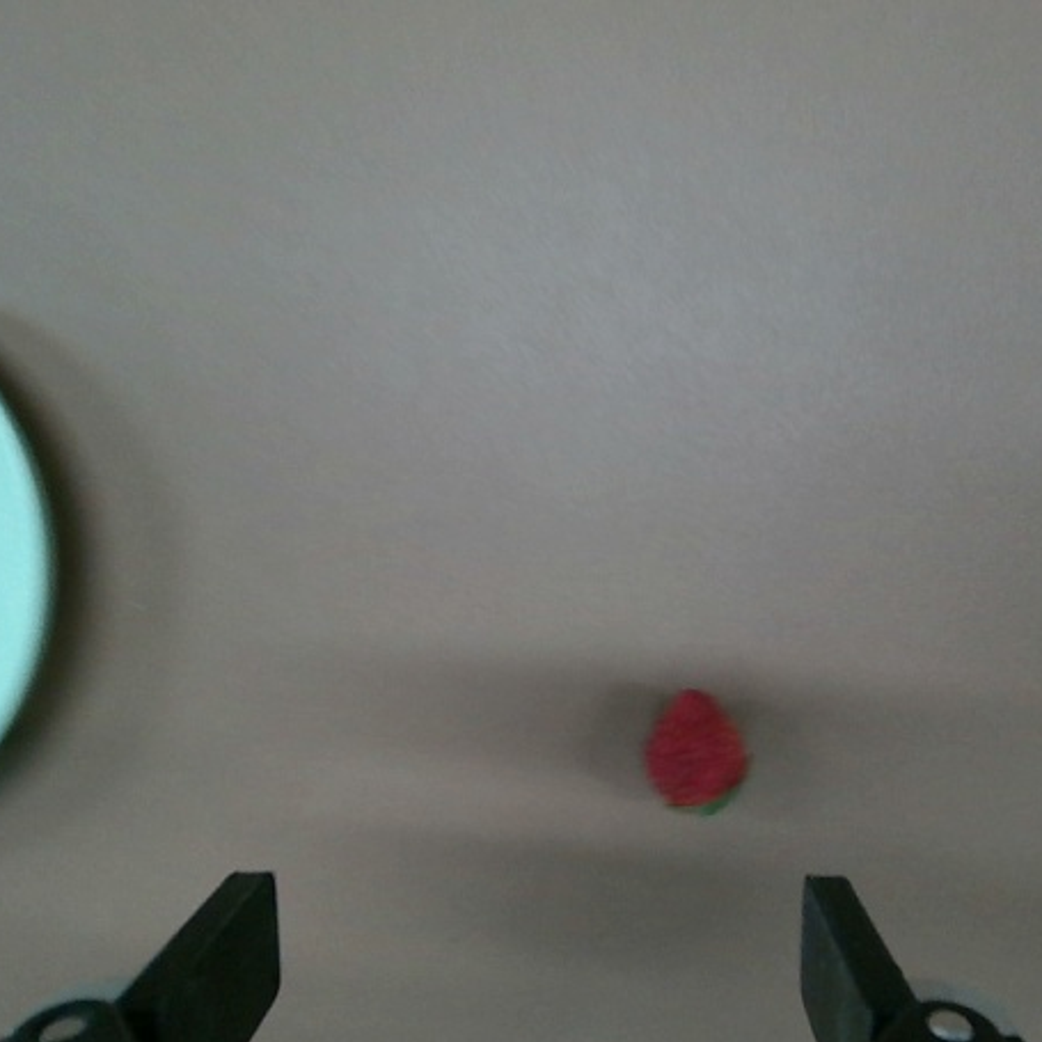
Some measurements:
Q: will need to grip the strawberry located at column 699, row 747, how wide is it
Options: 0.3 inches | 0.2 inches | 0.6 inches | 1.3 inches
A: 1.3 inches
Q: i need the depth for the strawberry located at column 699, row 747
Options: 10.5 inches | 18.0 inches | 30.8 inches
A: 10.5 inches
